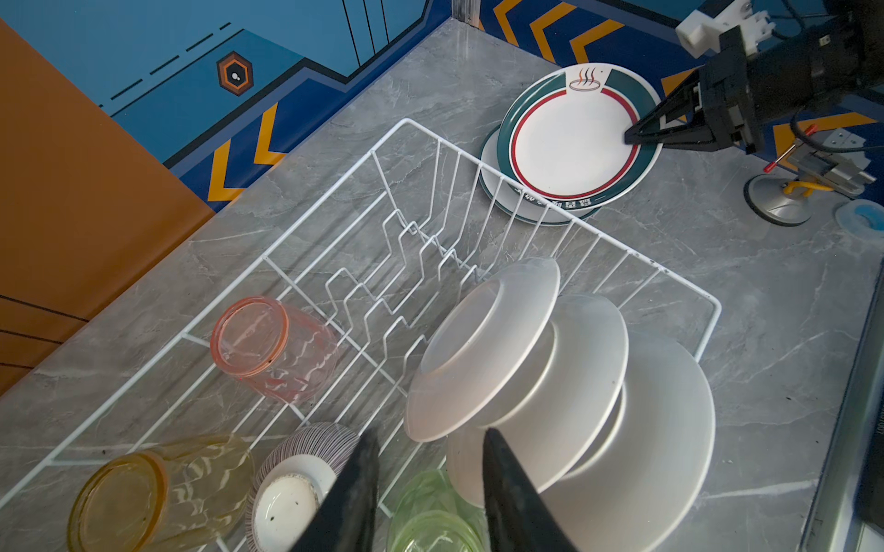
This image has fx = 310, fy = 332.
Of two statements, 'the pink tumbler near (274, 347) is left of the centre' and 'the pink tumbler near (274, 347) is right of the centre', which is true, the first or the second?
the first
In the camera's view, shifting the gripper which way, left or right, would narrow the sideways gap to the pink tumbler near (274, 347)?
left
